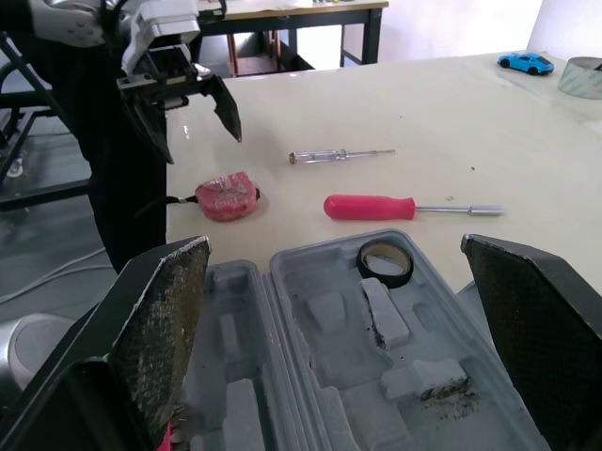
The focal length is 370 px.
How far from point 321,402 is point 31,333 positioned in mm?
307

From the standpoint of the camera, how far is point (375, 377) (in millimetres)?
225

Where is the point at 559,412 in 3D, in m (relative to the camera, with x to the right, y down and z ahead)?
(0.045, 0.033, 0.064)

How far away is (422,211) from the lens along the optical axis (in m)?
0.363

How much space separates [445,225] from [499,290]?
0.281 m

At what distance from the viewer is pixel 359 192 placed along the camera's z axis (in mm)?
394

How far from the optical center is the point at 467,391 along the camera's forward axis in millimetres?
214

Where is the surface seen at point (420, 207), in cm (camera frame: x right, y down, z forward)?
(11.6, -1.7, 36.3)

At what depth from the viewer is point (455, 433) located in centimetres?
19.8

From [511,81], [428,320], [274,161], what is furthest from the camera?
[511,81]

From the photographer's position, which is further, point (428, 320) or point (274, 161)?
point (274, 161)

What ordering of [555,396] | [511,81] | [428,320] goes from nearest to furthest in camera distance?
[555,396] < [428,320] < [511,81]

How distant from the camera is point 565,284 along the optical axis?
0.066 m

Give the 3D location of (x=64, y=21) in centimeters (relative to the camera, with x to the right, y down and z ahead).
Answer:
(-23.3, -19.9, 35.9)

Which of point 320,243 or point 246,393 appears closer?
point 246,393

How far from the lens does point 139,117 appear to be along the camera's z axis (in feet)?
1.110

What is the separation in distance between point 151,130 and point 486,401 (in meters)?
0.342

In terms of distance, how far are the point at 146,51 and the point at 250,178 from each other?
16.1 centimetres

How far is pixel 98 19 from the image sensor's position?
0.360 m

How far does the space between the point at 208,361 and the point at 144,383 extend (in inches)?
7.45

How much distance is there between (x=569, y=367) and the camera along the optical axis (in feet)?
0.202

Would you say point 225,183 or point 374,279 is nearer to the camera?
point 374,279

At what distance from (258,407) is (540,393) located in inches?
6.79
